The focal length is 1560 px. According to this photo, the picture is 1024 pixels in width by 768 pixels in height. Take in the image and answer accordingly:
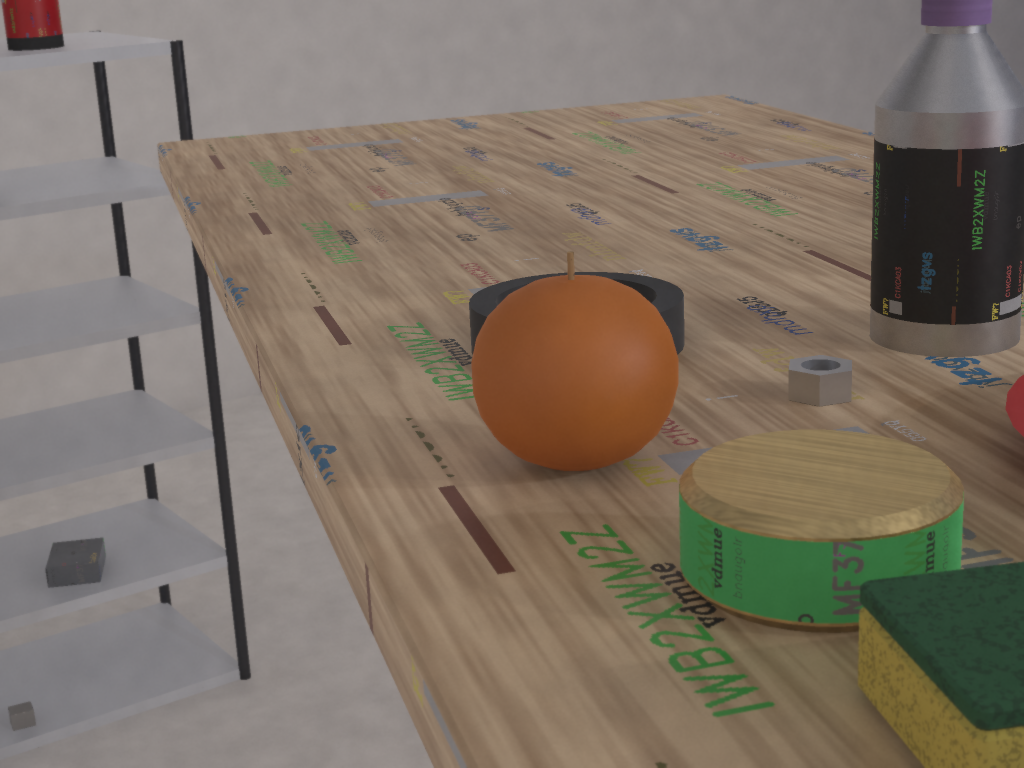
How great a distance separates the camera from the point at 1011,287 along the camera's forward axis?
27.39 inches

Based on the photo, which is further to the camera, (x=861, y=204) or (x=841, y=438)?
(x=861, y=204)

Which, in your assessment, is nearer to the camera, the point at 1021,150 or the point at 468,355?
the point at 1021,150

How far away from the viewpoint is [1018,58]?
4573mm

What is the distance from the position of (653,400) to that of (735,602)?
119mm

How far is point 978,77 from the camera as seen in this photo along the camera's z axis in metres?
0.67

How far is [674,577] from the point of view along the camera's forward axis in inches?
19.24

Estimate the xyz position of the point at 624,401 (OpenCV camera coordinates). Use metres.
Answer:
(0.040, 0.006, 0.548)

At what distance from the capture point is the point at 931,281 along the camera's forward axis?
0.69 meters

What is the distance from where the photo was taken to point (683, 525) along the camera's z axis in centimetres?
47.2

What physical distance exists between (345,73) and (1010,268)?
2768mm

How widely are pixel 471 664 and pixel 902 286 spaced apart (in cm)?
34.2

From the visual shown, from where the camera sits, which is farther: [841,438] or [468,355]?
[468,355]

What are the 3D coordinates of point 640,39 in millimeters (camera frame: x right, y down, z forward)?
(310, -832, 3762)

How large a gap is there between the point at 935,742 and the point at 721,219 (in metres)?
0.67

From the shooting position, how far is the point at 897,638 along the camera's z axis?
38.1 cm

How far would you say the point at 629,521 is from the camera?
534 millimetres

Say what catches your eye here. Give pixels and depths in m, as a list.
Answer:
- can (813,524): 0.437 m
